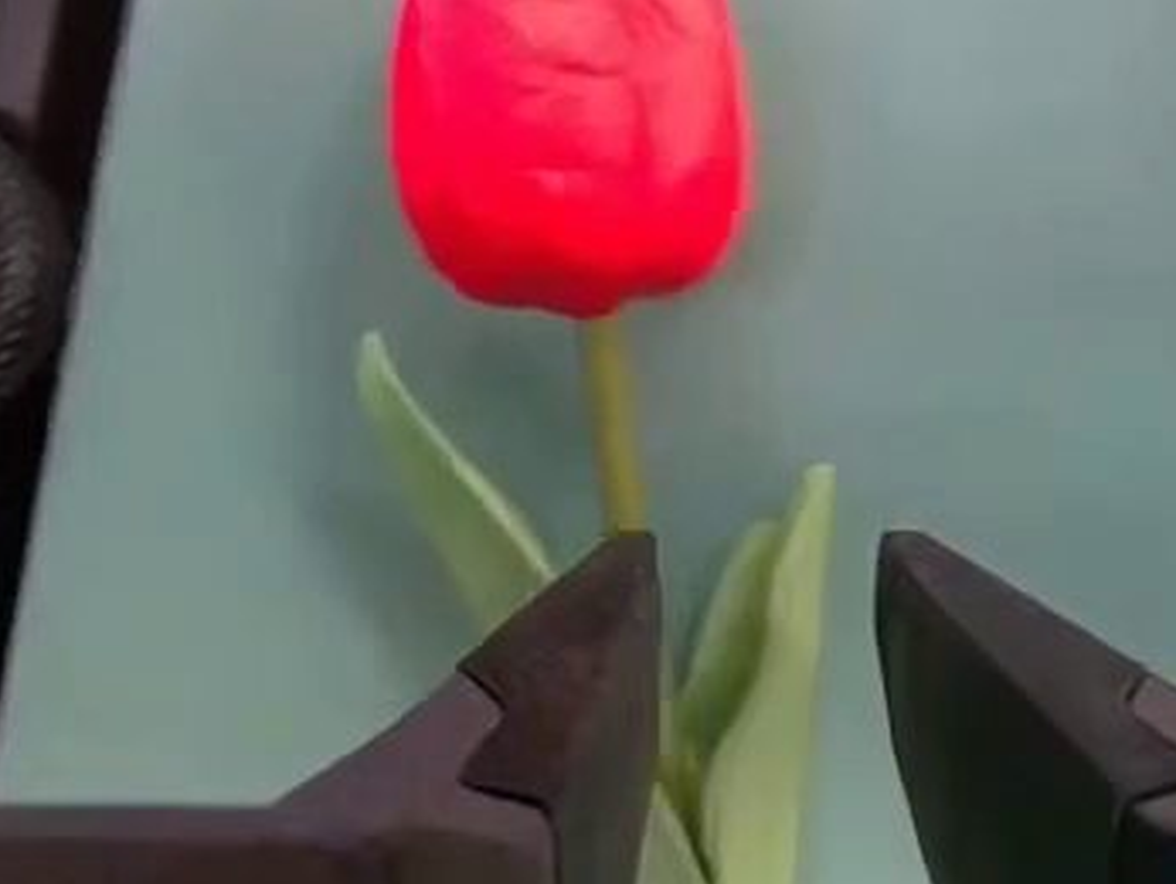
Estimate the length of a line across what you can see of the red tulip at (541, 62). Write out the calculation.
Physical size ≈ 2.8 cm
Edge pixels: (395, 62), (739, 62)
Size in pixels = 739 - 395 = 344 px
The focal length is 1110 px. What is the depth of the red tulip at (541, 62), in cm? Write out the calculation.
Distance from the camera = focal length · physical size / size in pixels = 1110 · 2.8 / 344 = 9.0 cm
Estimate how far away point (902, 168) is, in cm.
11.4
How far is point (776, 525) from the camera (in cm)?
11.5
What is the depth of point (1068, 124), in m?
0.113
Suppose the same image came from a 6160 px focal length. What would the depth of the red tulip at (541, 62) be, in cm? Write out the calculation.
Distance from the camera = focal length · physical size / size in pixels = 6160 · 2.8 / 344 = 50.1 cm
